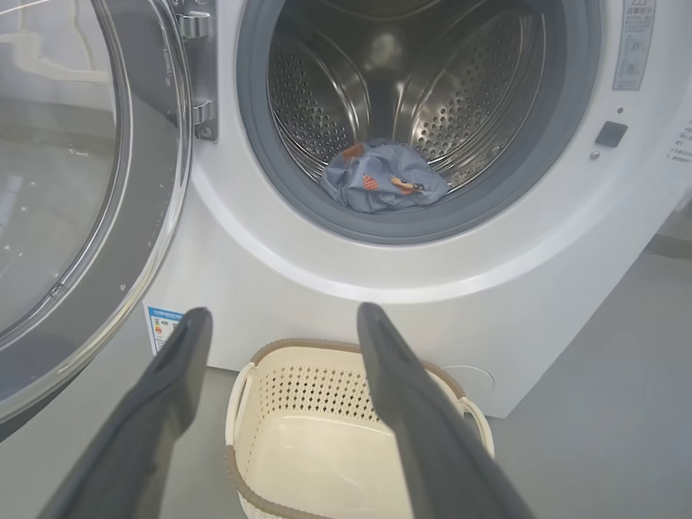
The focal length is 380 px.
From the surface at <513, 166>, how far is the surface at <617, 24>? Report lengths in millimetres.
141 millimetres
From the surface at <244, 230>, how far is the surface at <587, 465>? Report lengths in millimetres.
612 millimetres
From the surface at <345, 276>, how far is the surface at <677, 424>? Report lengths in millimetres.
683 millimetres
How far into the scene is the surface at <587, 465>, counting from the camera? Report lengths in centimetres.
60.6 centimetres
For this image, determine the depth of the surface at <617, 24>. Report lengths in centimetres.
32.9 centimetres
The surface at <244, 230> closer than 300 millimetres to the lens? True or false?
false
